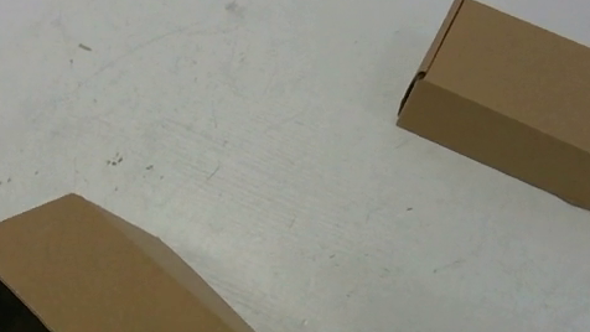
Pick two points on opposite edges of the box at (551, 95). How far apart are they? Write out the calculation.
True span ~ 10.3 cm
Edge pixels: (518, 177), (574, 42)
Apparent span = sqrt((574 - 518)**2 + (177 - 42)**2) = 146 px
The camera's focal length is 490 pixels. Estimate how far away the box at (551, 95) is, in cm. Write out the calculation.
Distance from the camera = focal length * true span / apparent span = 490 * 10.3 / 146 = 34.6 cm
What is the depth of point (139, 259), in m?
0.191
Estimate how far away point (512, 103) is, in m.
0.324
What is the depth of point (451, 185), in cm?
35.6
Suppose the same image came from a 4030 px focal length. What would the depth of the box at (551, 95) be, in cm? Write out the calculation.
Distance from the camera = focal length * true span / apparent span = 4030 * 10.3 / 146 = 284.3 cm
